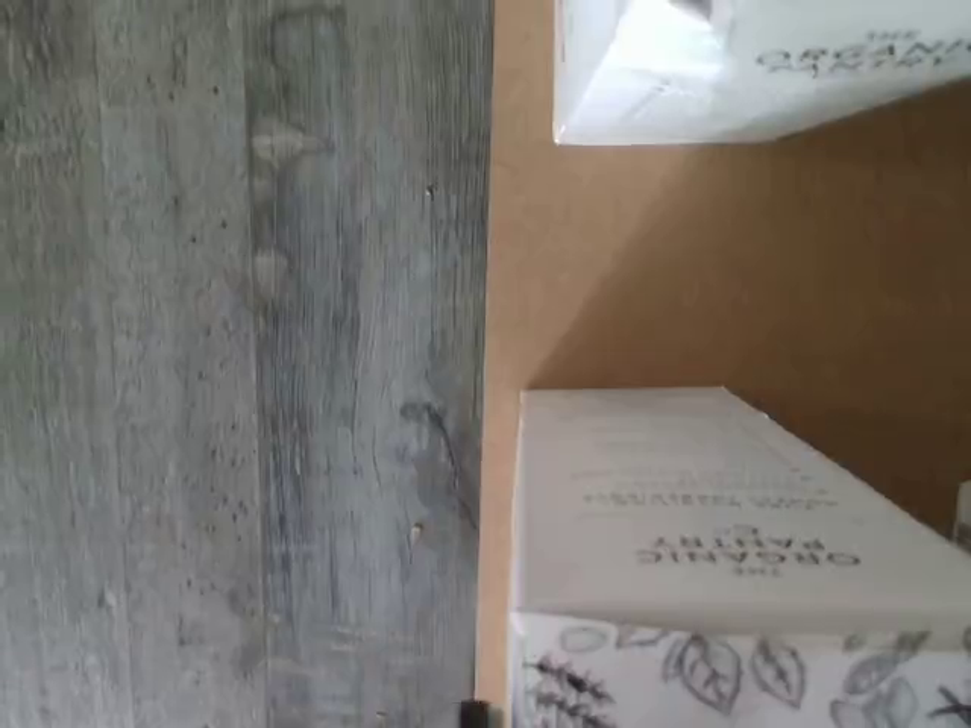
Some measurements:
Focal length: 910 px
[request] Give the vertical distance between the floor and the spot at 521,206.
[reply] 7.0 cm
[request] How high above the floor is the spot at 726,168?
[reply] 7.3 cm
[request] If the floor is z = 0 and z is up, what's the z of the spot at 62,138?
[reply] 0.0 cm
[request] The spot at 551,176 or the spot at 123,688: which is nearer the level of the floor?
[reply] The spot at 123,688
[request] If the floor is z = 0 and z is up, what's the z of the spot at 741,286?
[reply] 7.5 cm
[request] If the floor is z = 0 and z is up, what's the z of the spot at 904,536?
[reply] 22.9 cm
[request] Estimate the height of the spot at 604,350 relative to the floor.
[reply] 7.2 cm
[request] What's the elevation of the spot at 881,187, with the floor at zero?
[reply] 7.7 cm
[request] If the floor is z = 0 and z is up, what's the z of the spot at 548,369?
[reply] 7.1 cm
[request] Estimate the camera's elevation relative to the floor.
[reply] 35.9 cm
